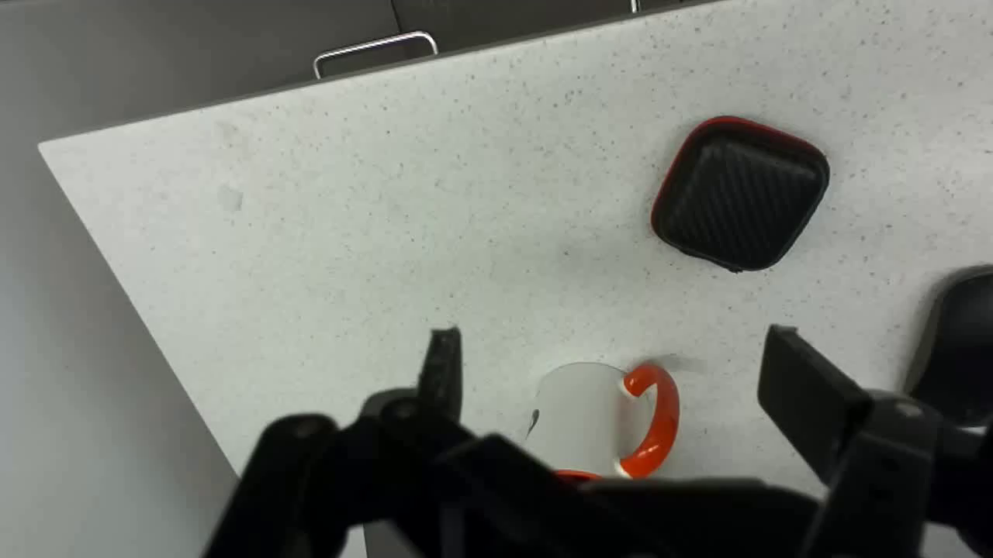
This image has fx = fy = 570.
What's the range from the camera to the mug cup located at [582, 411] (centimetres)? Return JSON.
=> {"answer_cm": 35.6}
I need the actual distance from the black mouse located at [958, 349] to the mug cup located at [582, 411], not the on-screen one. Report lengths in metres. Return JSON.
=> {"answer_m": 0.210}
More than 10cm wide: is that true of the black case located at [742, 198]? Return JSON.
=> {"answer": false}
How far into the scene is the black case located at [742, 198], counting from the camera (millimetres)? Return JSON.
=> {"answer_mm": 282}
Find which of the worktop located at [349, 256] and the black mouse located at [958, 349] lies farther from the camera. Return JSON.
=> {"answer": "worktop"}
